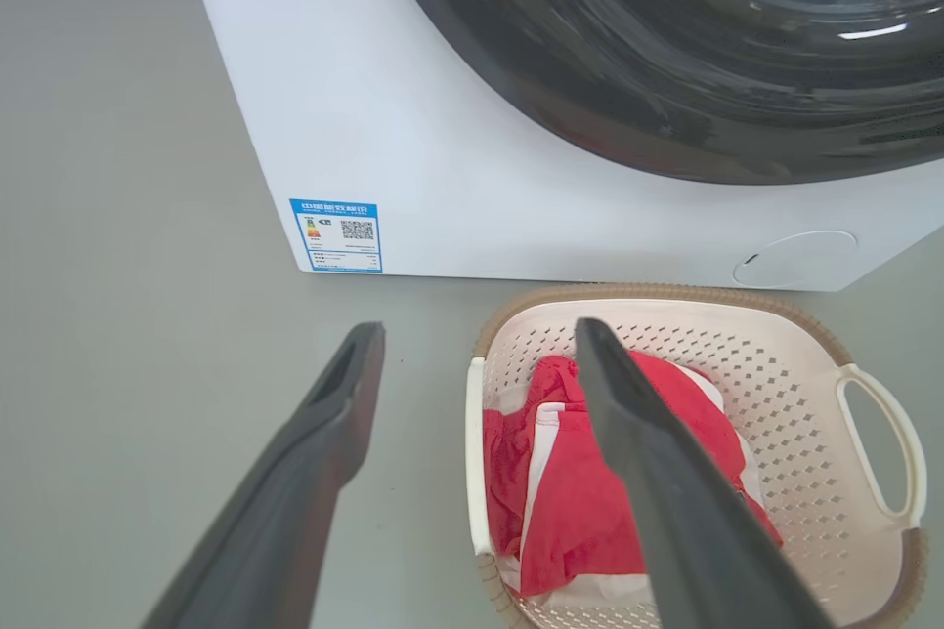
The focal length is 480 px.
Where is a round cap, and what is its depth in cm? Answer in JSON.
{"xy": [794, 258], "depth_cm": 48.7}
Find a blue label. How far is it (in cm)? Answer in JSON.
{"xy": [336, 233], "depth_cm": 42.9}
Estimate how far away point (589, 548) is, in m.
0.344
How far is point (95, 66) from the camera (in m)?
0.615
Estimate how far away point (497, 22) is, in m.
0.242
